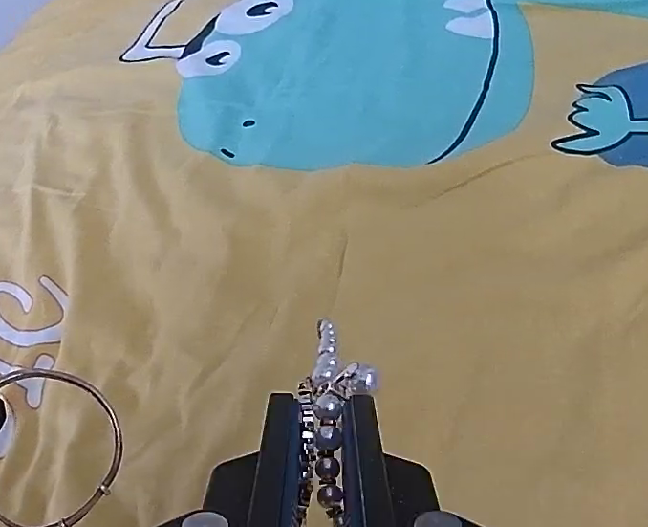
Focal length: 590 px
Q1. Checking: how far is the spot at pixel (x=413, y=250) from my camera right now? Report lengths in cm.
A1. ~33.7 centimetres

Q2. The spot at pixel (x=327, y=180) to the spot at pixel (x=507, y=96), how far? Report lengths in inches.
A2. ~5.6 inches

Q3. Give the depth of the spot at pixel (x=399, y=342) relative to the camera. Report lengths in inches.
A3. ~12.1 inches

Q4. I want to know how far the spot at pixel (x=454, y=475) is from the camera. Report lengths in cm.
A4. ~25.6 centimetres

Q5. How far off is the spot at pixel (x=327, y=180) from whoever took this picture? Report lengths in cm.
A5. ~38.3 centimetres

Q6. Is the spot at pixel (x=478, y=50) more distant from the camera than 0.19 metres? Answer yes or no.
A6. yes

